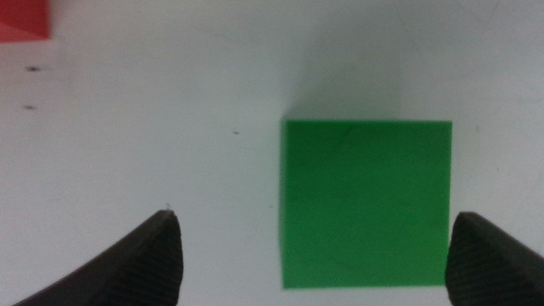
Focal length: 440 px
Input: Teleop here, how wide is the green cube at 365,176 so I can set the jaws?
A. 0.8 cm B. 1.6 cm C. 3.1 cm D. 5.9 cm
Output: D
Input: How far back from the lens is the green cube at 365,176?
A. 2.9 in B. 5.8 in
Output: B
